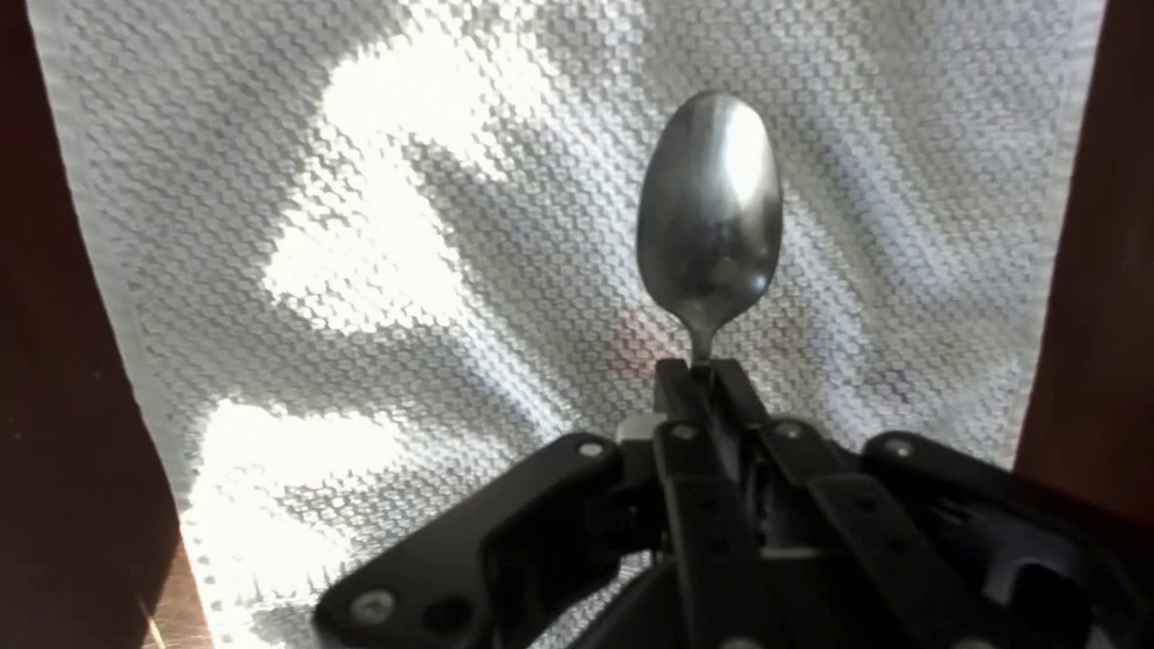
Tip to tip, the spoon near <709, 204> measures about 6.2 centimetres.
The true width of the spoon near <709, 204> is 3.4 centimetres.
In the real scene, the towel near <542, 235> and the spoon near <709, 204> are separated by 6.1 centimetres, point to point.
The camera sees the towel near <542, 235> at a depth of 19.6 centimetres.
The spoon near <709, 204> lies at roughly 15.2 centimetres from the camera.
